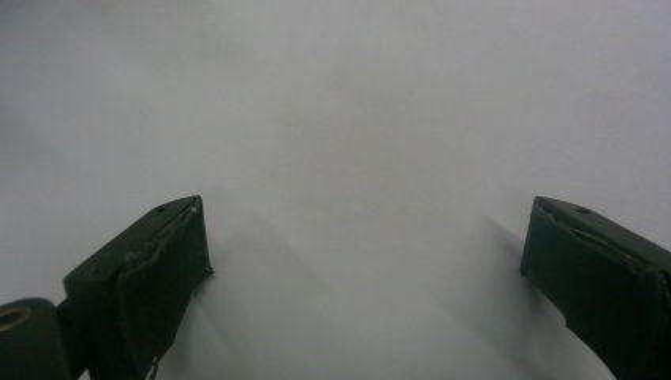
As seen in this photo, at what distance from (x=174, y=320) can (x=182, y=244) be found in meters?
0.02

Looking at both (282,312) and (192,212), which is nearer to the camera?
(192,212)

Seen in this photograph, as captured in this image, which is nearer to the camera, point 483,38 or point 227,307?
point 227,307

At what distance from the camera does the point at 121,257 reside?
6.1 centimetres

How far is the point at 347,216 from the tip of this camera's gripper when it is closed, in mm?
7

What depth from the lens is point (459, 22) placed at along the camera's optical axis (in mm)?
149

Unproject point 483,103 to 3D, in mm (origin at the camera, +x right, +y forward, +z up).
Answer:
(58, 135, 34)

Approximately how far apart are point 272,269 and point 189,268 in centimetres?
3.5

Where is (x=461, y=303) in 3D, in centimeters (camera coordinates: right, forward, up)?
(3.9, 10.6, -3.5)

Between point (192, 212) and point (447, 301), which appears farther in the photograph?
point (447, 301)

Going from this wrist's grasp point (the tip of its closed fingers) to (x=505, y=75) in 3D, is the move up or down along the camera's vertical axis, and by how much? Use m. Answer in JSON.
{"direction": "up", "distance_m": 0.053}

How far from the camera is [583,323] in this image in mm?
69

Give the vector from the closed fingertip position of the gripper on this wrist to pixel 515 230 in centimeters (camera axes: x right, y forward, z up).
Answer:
(5.2, 0.3, -0.7)

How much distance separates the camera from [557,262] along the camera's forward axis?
75mm

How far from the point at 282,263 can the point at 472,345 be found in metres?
0.06

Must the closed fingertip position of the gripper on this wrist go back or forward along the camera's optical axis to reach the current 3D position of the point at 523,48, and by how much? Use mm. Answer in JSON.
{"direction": "forward", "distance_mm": 30}

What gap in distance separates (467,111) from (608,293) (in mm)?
86

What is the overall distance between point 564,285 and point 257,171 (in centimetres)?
9.5

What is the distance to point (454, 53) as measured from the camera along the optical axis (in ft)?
0.47

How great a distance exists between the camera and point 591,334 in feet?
0.22

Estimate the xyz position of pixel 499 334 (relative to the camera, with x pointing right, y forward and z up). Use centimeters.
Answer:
(5.0, 10.3, -4.4)

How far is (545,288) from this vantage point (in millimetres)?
81

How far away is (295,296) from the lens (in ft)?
0.35

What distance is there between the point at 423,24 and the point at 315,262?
11.4cm

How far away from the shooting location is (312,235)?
0.11 meters

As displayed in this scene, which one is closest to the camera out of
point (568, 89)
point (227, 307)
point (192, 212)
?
point (192, 212)

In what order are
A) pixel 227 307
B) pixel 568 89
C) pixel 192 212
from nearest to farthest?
pixel 192 212 → pixel 227 307 → pixel 568 89
